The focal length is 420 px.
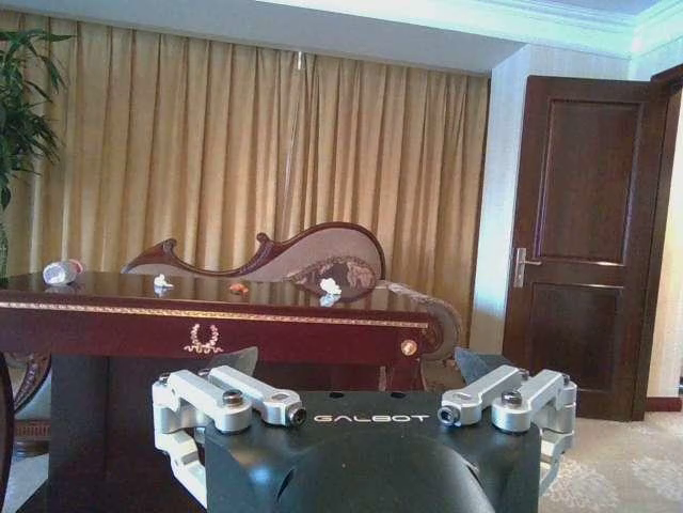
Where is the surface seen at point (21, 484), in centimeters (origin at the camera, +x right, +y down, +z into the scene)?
(-119.6, 85.7, 157.4)

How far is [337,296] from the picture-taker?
1.299 meters

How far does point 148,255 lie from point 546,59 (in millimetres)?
2729

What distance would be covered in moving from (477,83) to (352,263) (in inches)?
78.49

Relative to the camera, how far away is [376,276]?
2.524 m

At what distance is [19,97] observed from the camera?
2368mm

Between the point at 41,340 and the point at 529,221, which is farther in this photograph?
the point at 529,221

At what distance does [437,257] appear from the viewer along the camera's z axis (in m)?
3.396

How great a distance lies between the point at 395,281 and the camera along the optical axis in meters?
3.345

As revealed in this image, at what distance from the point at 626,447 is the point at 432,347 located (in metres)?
1.224

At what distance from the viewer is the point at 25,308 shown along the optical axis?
99.7cm

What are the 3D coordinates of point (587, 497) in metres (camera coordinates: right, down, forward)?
(1.025, 0.974, 1.689)

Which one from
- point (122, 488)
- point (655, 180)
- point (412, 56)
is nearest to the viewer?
point (122, 488)

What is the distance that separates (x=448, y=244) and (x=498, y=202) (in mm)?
752

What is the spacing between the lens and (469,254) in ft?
11.168

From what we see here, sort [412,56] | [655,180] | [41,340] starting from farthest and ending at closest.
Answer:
[412,56], [655,180], [41,340]

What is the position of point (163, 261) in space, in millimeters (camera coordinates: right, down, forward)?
(-1062, 13, 2558)

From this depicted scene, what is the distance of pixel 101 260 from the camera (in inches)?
118.58

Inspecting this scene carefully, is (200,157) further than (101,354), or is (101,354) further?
(200,157)

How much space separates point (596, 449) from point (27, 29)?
14.194 ft

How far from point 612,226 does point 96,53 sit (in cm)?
357.8

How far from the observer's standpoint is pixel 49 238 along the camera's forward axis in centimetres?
294.2

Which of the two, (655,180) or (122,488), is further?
(655,180)
